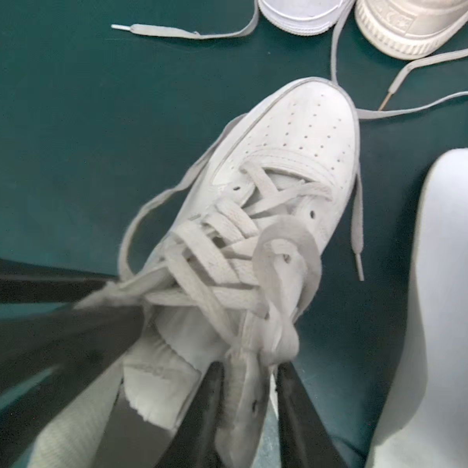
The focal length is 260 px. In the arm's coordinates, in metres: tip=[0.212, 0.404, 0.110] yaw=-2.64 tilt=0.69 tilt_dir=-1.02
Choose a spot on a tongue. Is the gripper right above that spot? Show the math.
Tongue: pixel (165, 365)
Where the gripper would land: (259, 381)
Gap right in the picture ≈ -0.039 m
Gap up in the picture ≈ 0.002 m
Picture right, in the arm's axes = (cos(yaw), sin(yaw)) = (cos(-2.64), sin(-2.64)) = (-0.877, -0.481)
Picture up, in the arm's axes = (-sin(yaw), cos(yaw)) = (0.481, -0.877)
Move = gap right * picture right + gap up * picture up = -0.039 * (-0.877, -0.481) + 0.002 * (0.481, -0.877) = (0.035, 0.017) m
New position = tip + move = (0.212, 0.404) + (0.035, 0.017) = (0.247, 0.421) m
Distance to move = sqrt(0.035^2 + 0.017^2) = 0.039 m
Lined up (within 0.02 m)? 0.039 >= 0.02, so no
